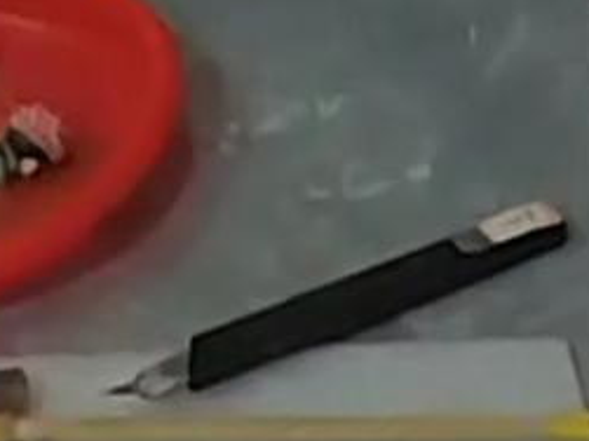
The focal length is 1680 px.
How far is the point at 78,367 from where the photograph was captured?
0.459 meters

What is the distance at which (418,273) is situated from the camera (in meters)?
0.480

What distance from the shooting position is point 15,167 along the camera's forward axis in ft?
1.698

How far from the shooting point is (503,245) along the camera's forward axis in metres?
0.488

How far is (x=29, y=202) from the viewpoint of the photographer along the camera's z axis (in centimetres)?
51.4

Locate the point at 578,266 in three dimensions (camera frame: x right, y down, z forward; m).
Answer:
(0.083, 0.013, 0.488)

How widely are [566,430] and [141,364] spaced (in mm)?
115

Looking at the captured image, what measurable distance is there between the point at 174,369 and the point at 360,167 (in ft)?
1.018

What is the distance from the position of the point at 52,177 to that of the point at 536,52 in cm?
17.5

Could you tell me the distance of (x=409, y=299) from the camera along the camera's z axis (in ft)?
1.559

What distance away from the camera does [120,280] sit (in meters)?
0.487

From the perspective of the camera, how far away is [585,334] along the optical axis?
1.525 feet

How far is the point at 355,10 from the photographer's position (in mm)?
695

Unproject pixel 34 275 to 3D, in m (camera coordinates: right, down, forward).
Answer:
(-0.076, 0.016, 0.492)

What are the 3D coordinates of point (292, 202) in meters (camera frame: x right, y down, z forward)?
(-0.001, -0.005, 0.511)
